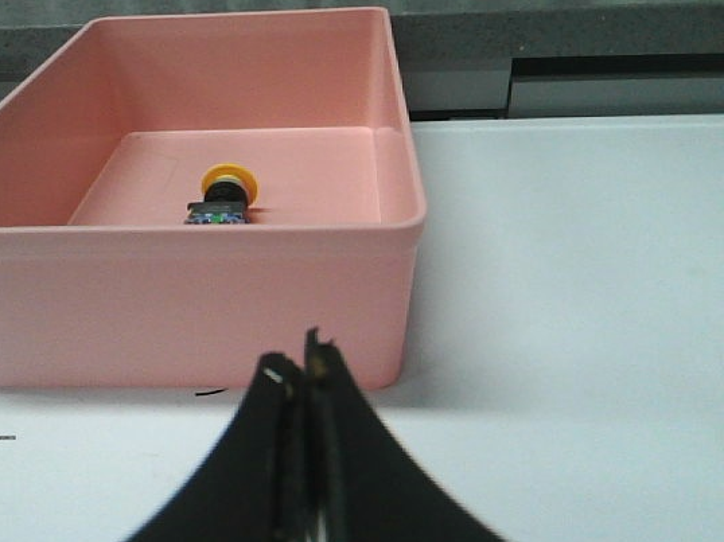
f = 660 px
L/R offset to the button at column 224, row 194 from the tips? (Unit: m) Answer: 0.048 metres left or so.
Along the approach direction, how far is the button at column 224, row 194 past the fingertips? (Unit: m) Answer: 0.309 metres.
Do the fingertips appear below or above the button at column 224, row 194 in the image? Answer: In the image, the fingertips are below the button at column 224, row 194.
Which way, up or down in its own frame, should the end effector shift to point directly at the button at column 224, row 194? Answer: Go down.
